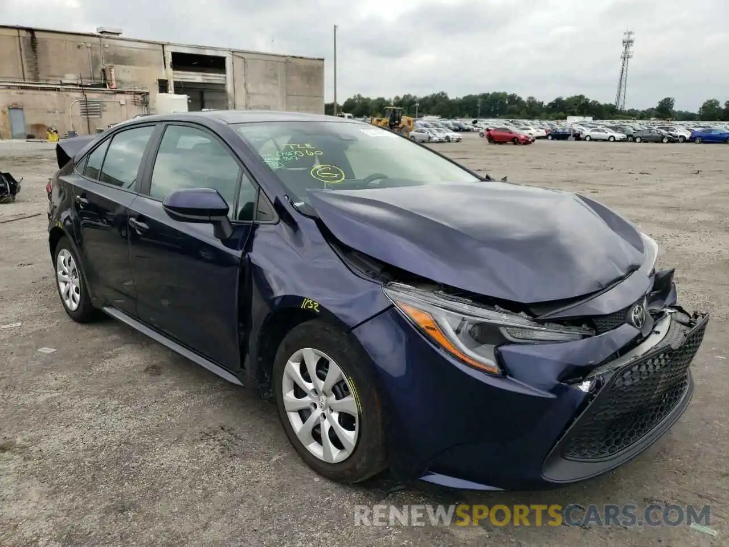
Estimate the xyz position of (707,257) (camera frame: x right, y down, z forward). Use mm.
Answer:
(3942, -187, 6781)

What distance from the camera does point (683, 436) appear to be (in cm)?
300

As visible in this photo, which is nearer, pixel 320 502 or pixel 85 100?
pixel 320 502

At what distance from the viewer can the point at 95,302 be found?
4301mm

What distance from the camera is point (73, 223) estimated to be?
4332mm

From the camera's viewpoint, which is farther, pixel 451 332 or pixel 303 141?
pixel 303 141

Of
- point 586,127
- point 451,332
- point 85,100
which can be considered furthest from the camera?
point 586,127

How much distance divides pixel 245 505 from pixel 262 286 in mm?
940

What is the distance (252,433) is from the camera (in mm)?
3041

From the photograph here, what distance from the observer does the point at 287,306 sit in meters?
2.56

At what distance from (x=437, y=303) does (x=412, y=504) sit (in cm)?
91

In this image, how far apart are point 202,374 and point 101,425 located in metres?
0.75

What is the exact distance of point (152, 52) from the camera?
53.0 m

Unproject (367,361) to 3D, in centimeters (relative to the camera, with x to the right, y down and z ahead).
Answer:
(1, 34, 226)

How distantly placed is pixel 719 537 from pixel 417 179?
227 cm

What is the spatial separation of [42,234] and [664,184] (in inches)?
543

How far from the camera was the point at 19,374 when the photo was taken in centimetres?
373

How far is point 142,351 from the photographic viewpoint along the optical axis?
4117mm

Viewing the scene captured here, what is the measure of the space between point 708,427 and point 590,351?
146cm

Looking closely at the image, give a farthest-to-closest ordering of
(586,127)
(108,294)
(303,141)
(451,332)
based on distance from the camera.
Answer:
(586,127)
(108,294)
(303,141)
(451,332)

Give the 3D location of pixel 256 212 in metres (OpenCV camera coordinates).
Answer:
(-0.53, -0.30, 2.87)

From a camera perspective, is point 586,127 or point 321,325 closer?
point 321,325

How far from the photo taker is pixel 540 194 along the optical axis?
3305 millimetres
